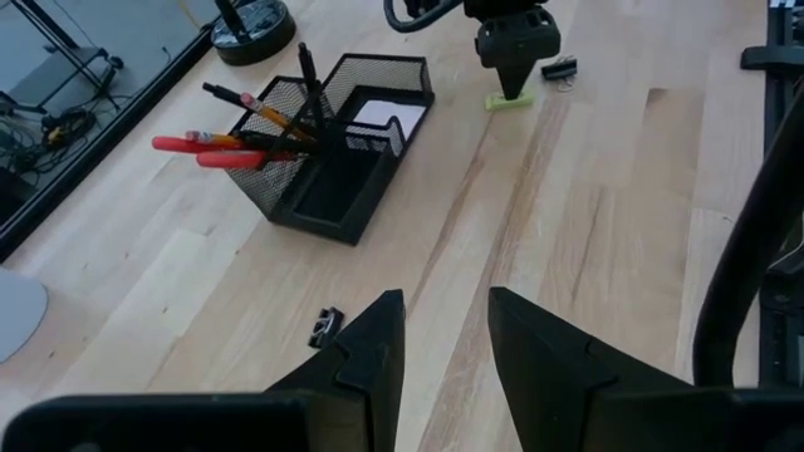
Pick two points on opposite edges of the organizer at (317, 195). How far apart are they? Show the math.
Real size ≈ 14.2 cm
Edges: (261, 94), (397, 166)
Size in pixels = √((397 - 261)² + (166 - 94)²) = 154 px
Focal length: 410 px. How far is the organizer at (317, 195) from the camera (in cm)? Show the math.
Depth = focal length · real size / size in pixels = 410 · 14.2 / 154 = 37.8 cm
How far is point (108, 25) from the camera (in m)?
2.979
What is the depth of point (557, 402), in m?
0.068
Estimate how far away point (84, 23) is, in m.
2.961
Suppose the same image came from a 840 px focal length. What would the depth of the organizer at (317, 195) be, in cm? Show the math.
Depth = focal length · real size / size in pixels = 840 · 14.2 / 154 = 77.5 cm
